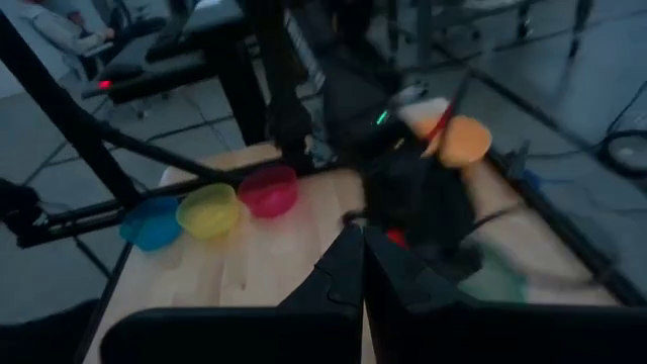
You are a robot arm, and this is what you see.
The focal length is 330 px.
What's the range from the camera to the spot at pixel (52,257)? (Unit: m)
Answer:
1.846m.
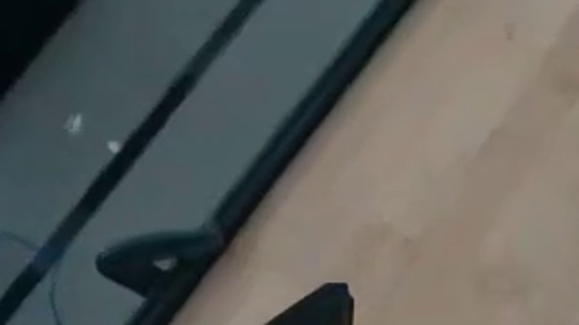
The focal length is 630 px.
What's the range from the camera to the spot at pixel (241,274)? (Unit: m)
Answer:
0.484m.
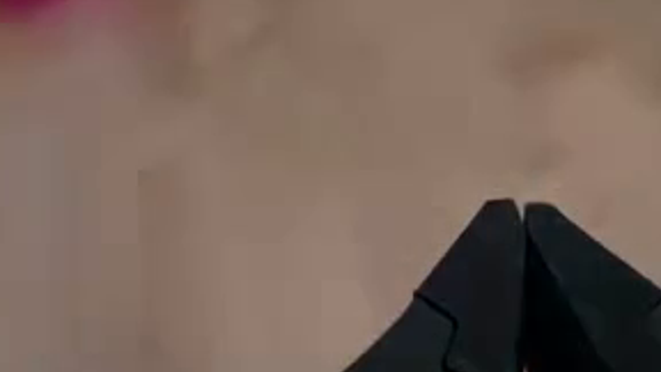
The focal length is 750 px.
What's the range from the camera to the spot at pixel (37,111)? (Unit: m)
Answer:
0.436m.
